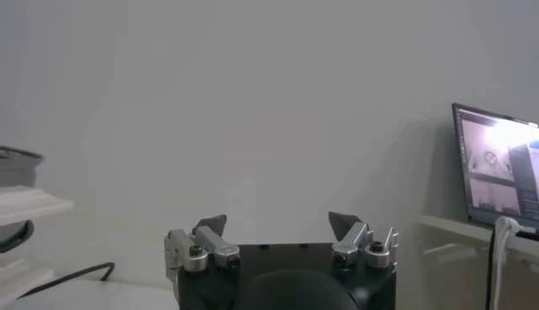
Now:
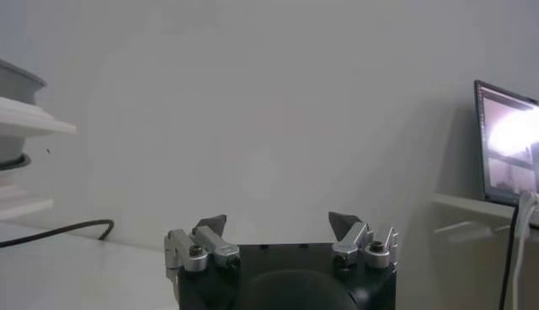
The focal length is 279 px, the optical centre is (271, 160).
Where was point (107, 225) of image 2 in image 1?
[108, 267]
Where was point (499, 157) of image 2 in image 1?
[481, 178]
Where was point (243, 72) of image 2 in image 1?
[231, 111]
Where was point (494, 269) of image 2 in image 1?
[484, 287]
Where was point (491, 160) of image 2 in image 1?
[472, 181]
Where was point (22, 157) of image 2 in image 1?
[25, 227]
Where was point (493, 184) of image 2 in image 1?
[475, 204]
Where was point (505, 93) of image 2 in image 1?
[482, 112]
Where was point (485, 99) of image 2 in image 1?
[463, 121]
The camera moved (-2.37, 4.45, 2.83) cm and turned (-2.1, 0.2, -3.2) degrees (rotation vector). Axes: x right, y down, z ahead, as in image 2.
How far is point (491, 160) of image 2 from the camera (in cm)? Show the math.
Match in image 1: (472, 181)
Lens distortion: small
Corrected for the turn = (472, 181) rotated by (2.1, -0.2, 3.2) degrees = (469, 182)
Shift in x = 469 − 491 = -22 px
Pixels from centre = 469 − 271 = 198 px
Depth = (focal length × move right − pixels from centre × move ahead) ÷ shift = (279 × (-2.37) − 198 × 2.83) ÷ (-22) = (-661.23 − 560.34) ÷ (-22) = -1221.57 ÷ (-22) = 55.5 cm
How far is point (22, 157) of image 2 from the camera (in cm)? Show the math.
Match in image 1: (25, 227)
Lens distortion: small
Corrected for the turn = (25, 227) rotated by (2.1, -0.2, 3.2) degrees = (22, 203)
Shift in y = 203 − 157 = 46 px
Pixels from centre = 203 − 160 = 43 px
Depth = (focal length × move down − pixels from centre × move ahead) ÷ shift = (279 × 4.45 − 43 × 2.83) ÷ 46 = (1241.55 − 121.69) ÷ 46 = 1119.86 ÷ 46 = 24.3 cm
